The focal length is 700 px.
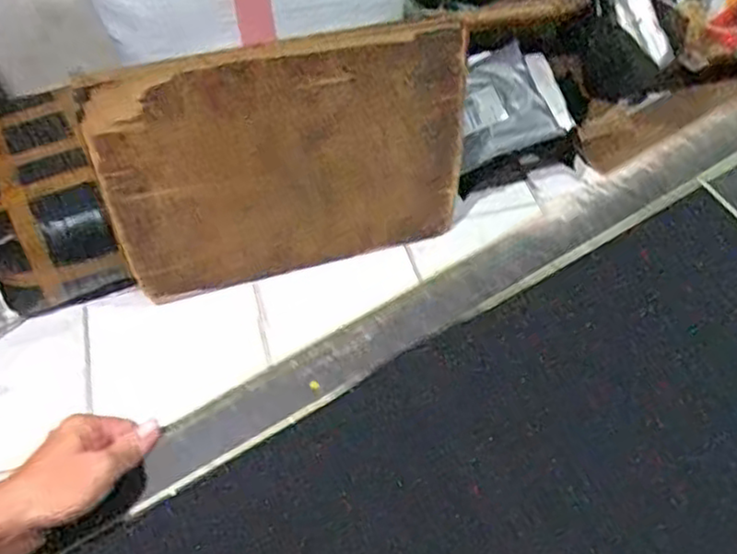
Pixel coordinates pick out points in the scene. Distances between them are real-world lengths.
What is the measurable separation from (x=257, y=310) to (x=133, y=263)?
1.139 ft

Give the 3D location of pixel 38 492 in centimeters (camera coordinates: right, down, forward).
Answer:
(-21.9, 14.3, 46.6)

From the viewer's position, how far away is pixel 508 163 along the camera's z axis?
6.150 ft

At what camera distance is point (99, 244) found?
1.634m

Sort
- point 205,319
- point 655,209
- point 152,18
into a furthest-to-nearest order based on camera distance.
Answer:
point 205,319, point 152,18, point 655,209

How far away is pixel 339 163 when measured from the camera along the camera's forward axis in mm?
1621

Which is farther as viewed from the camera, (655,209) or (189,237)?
(189,237)

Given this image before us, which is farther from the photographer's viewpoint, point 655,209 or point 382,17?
point 382,17

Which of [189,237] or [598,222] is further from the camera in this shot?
[189,237]

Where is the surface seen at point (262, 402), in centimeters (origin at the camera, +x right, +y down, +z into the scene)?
(-8.3, 9.8, 54.7)

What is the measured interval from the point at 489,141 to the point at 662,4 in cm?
52.0

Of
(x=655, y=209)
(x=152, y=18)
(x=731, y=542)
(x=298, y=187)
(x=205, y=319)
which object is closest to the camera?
(x=731, y=542)

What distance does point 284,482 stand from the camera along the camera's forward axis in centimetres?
51.8

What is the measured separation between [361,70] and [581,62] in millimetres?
741

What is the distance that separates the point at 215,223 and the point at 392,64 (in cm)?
56.0

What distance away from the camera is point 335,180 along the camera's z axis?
165.6cm

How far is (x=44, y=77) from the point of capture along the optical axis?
2180 mm

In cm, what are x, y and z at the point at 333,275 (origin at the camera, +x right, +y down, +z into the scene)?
(-9.3, -0.5, 185.3)

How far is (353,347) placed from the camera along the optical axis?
56.3cm

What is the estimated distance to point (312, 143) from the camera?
1.552 meters

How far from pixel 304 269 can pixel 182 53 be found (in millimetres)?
634

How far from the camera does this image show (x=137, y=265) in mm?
1694

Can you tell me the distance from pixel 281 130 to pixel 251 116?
0.254 feet
